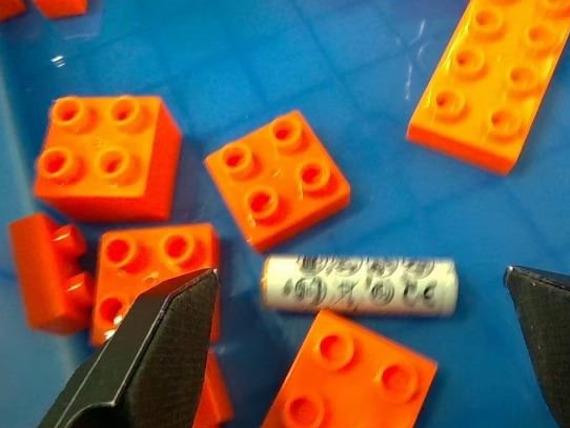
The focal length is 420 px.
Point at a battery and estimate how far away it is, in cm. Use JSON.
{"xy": [390, 286], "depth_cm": 10.6}
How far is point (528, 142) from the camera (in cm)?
12.9
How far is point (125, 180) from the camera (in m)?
0.113
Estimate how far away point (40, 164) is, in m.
0.113
